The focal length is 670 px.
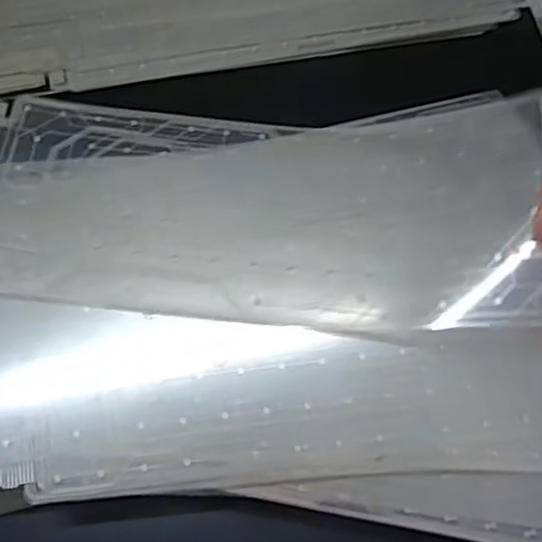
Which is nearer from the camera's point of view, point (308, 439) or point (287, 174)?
point (308, 439)

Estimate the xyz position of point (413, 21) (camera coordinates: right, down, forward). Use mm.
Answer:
(88, -154, 416)

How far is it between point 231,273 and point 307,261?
37mm

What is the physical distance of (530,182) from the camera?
11.87 inches

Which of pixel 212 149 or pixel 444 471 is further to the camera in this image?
pixel 212 149

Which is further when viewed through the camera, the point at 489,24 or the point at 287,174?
the point at 489,24

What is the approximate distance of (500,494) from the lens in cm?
30.9

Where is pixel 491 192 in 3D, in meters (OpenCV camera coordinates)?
(0.101, -0.036, 0.310)

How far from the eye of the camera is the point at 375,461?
0.302 m

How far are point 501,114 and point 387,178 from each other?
2.38 inches

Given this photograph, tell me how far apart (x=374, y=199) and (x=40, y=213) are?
164 mm

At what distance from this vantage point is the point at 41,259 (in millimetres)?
319

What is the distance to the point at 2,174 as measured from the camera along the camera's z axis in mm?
332

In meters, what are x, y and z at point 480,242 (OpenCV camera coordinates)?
(0.095, -0.013, 0.308)

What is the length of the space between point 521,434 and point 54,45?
0.339 metres

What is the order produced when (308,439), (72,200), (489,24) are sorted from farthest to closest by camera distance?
(489,24) > (72,200) > (308,439)

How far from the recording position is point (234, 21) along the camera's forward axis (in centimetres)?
41.5

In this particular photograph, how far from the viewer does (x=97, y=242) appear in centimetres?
32.4

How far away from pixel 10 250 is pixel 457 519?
244 mm

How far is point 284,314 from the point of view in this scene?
0.313 meters

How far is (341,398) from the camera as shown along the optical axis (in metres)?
0.304

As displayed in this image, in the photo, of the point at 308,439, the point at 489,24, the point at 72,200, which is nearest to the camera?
the point at 308,439

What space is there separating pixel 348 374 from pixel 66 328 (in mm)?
132
